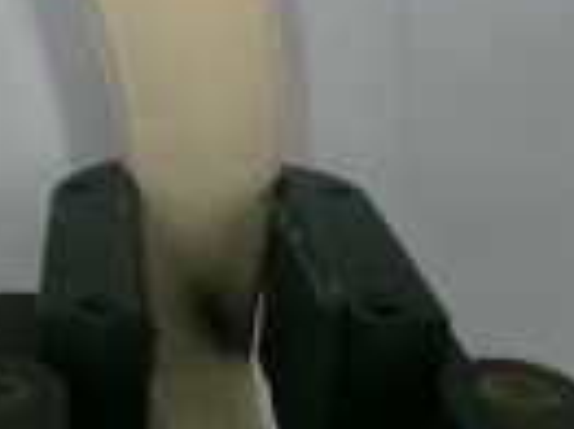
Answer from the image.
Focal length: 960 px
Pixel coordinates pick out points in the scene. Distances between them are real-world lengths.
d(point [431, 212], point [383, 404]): 0.05 m
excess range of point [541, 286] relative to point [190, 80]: 0.04 m
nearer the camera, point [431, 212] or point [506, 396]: point [506, 396]
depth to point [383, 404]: 0.07 m
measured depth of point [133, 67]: 0.08 m
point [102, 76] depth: 0.09 m
